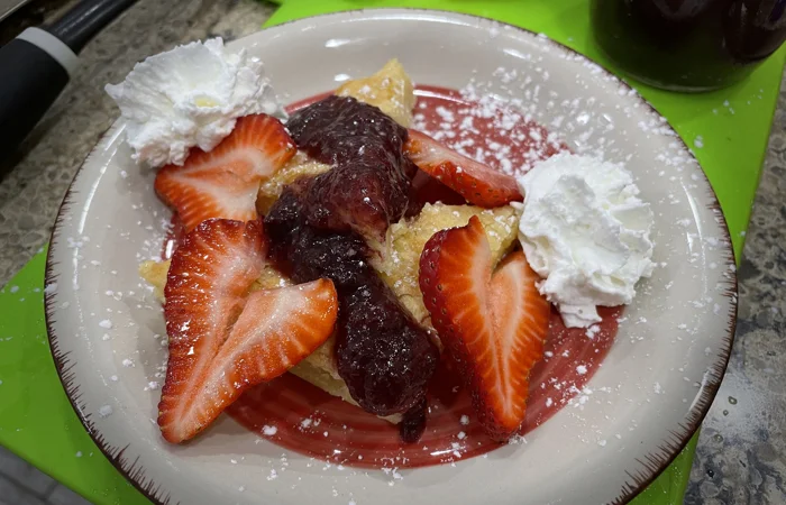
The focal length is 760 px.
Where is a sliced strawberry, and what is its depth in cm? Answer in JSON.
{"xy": [485, 320], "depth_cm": 20.5}
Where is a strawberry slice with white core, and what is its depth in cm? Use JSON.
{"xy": [230, 324], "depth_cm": 20.7}
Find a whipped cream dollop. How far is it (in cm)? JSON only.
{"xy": [585, 233], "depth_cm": 22.3}
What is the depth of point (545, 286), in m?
0.222
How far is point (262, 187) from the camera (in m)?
0.238
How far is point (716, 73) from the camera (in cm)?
28.2
